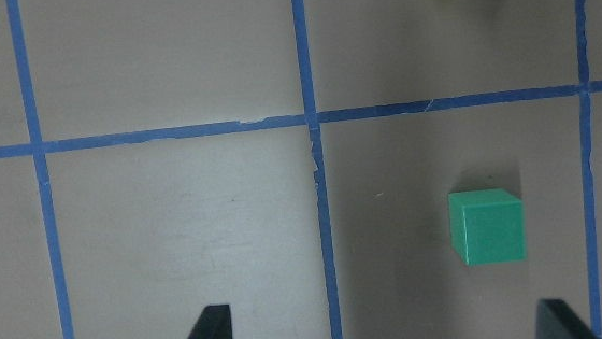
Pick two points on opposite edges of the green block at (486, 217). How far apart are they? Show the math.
Real span ~ 6.0 cm
Edge pixels: (484, 191), (490, 263)
Span in pixels = sqrt((490 - 484)**2 + (263 - 191)**2) = 72 px
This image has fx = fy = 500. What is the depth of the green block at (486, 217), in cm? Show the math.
Distance from the camera = focal length * real span / span in pixels = 500 * 6.0 / 72 = 41.7 cm
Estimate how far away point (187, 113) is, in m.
0.431
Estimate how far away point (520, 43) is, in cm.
43.4
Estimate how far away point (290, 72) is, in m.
0.430
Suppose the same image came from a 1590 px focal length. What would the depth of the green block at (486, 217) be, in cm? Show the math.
Distance from the camera = focal length * real span / span in pixels = 1590 * 6.0 / 72 = 132.5 cm
